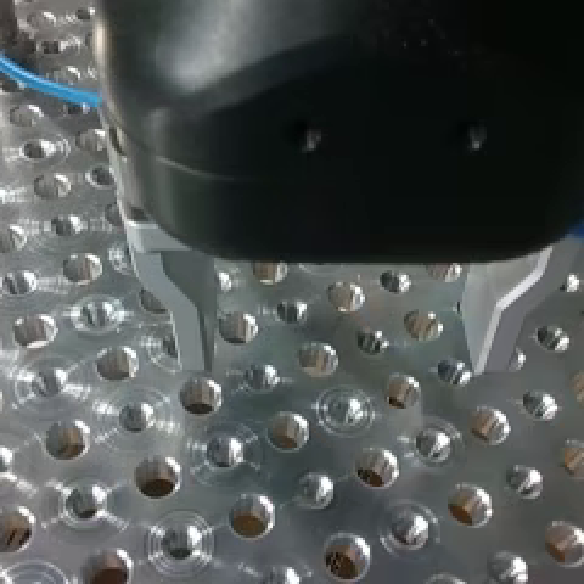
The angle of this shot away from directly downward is 38 degrees.
